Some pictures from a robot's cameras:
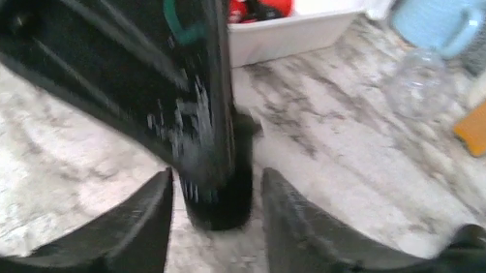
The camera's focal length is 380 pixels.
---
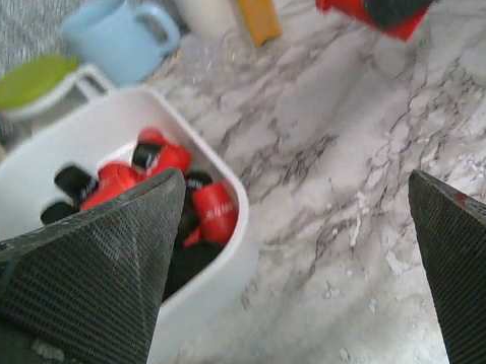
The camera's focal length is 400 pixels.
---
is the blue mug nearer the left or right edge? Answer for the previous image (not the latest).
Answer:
Right.
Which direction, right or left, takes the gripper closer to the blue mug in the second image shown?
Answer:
Left.
